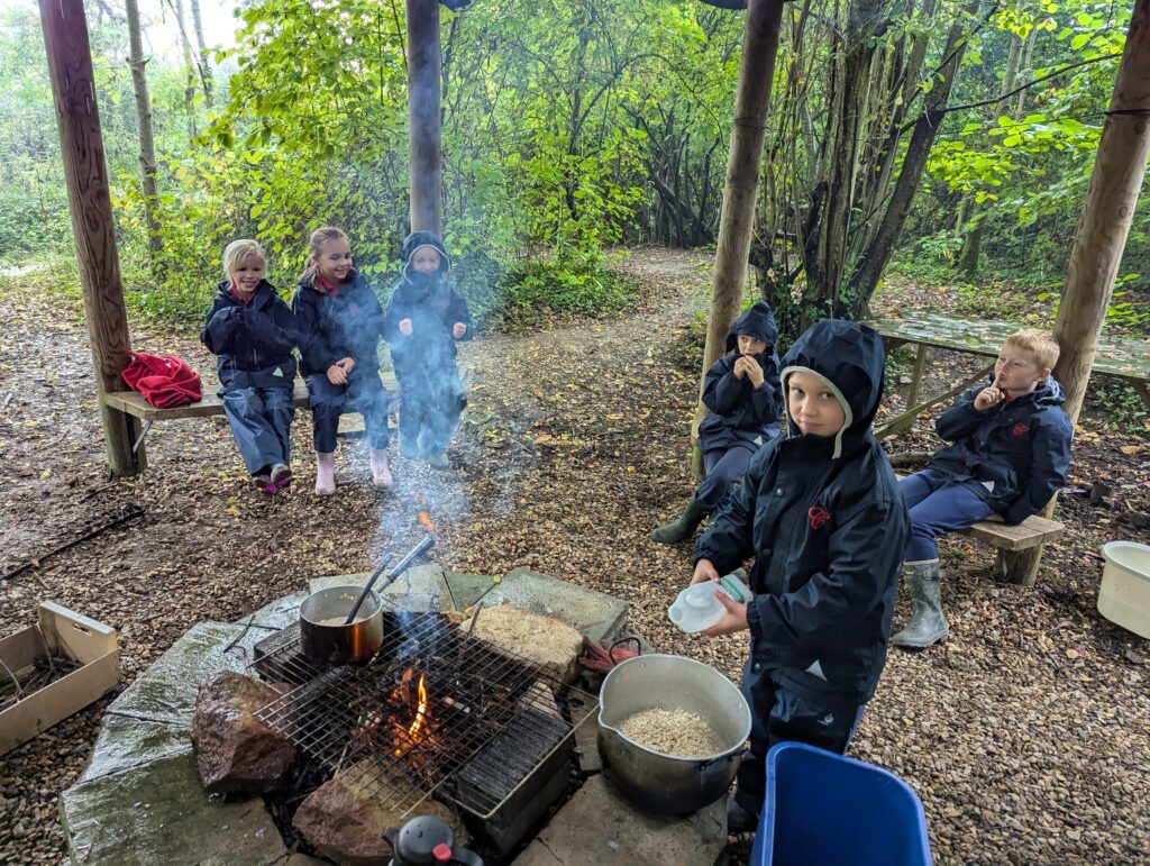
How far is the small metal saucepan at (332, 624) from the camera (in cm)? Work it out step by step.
Edges: (299, 625), (383, 625)
Actual size ≈ 30.4 cm
Size in the image = 383 − 299 = 84 px
Focal length ≈ 670 px
Depth = focal length × actual size ÷ size in the image = 670 × 30.4 ÷ 84 = 242.5 cm
